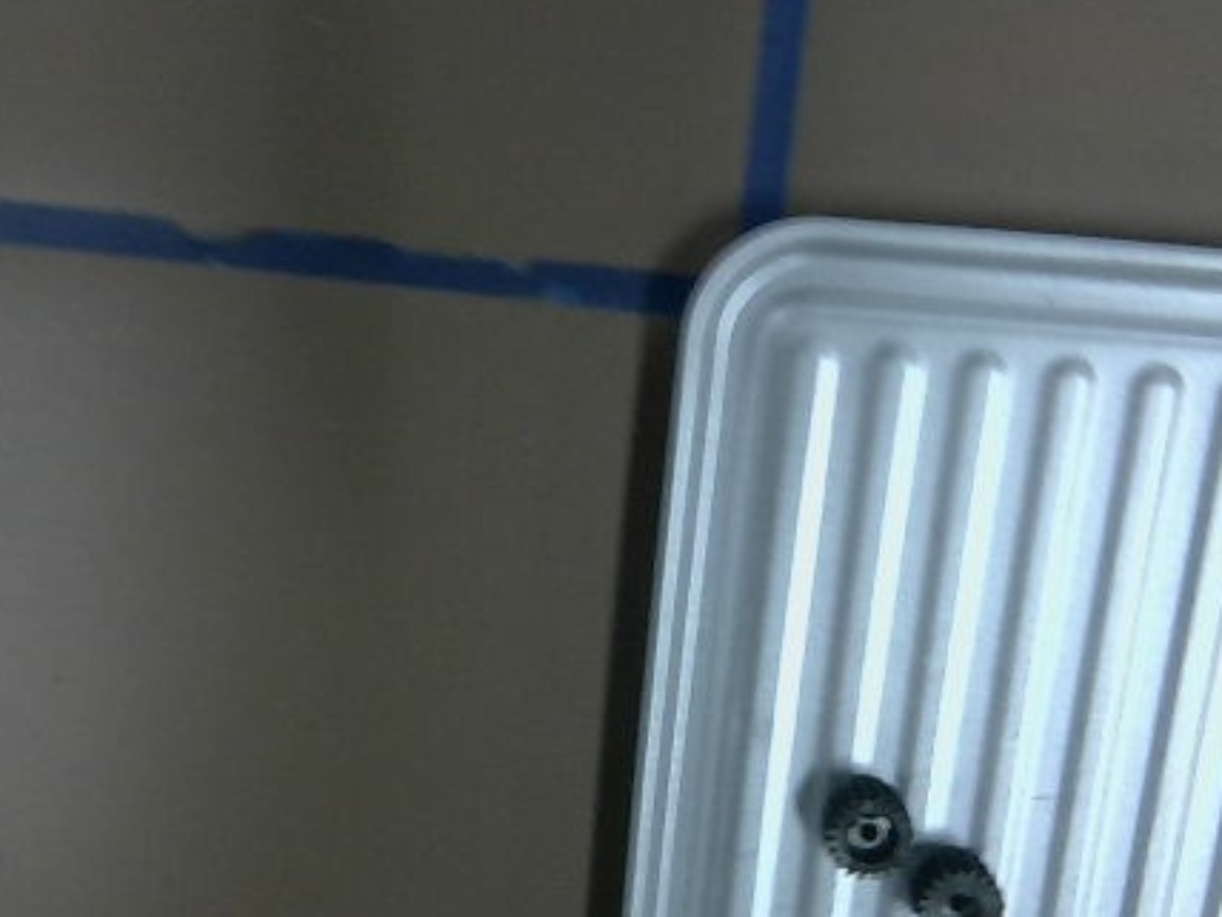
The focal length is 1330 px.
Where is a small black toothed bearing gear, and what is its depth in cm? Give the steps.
Pixel: (866, 832)
Edge pixels: (867, 775), (867, 872)
Apparent span = 872 - 775 = 97 px
True span ≈ 2.3 cm
Depth = focal length × true span / apparent span = 1330 × 2.3 / 97 = 31.5 cm
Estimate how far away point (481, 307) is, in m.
0.305
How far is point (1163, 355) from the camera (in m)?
0.301
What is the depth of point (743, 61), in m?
0.292
